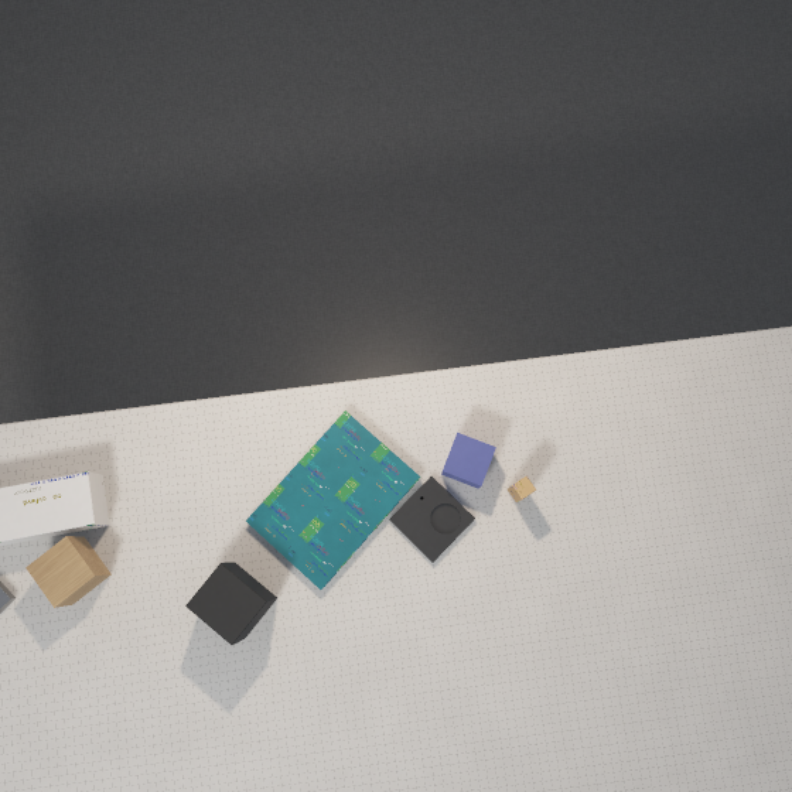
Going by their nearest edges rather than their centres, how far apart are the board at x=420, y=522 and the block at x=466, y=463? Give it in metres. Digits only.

0.010

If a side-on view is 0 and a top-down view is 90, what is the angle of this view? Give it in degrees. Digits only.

80

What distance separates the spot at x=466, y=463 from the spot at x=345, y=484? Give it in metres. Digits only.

0.154

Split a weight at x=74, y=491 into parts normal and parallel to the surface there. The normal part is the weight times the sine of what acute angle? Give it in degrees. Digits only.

90

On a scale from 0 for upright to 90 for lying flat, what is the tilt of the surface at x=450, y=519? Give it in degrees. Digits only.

89

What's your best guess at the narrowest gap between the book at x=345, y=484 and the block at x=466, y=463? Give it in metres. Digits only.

0.026

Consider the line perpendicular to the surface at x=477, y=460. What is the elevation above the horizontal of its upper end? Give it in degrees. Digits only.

90

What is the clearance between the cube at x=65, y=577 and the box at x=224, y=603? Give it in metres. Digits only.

0.119

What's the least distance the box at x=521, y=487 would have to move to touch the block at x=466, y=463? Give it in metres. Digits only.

0.033

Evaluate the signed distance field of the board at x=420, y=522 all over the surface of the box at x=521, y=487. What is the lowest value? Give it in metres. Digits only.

0.054

